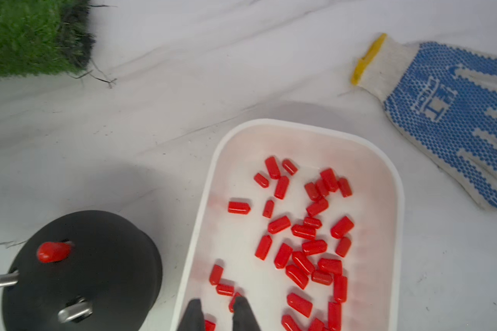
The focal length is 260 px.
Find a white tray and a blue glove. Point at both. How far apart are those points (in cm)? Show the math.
White tray: at (225, 238), depth ≈ 28.1 cm
Blue glove: at (486, 136), depth ≈ 27.3 cm
Offset in the image plane ≈ 29.4 cm
Depth offset = 28.1 - 27.3 = 0.8 cm
Distance = √(offset in the image plane² + depth offset²) = √(29.4² + 0.8²) = 29.4 cm
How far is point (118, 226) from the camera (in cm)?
21.9
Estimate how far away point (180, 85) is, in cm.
34.1
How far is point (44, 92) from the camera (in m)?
0.36
